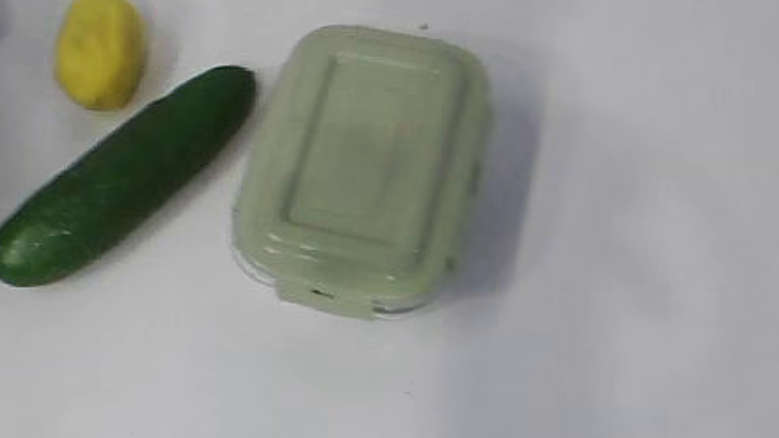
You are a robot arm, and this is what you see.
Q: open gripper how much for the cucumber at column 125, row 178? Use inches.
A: about 1.7in
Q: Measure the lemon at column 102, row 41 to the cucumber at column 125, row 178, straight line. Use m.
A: about 0.084m
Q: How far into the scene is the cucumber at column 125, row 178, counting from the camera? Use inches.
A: about 17.2in
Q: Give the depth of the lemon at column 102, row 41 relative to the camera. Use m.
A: about 0.463m
